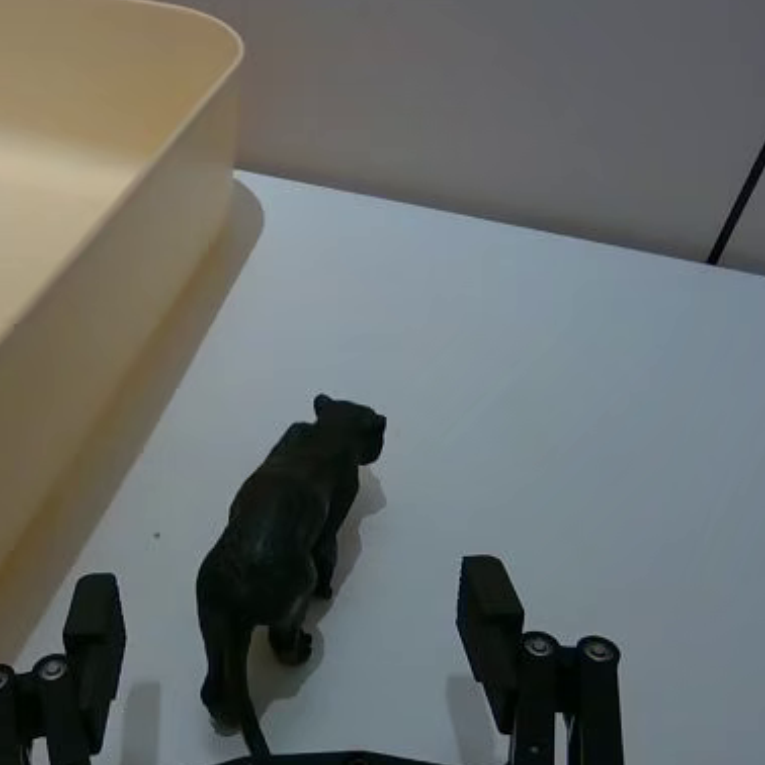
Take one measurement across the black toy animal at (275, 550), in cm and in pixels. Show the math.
Actual span ≈ 8.8 cm
Opposite edges: (216, 720), (329, 397)
Apparent span = √((329 - 216)² + (720 - 397)²) = 342 px
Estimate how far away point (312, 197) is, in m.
0.375
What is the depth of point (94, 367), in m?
0.235
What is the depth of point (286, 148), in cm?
38.6
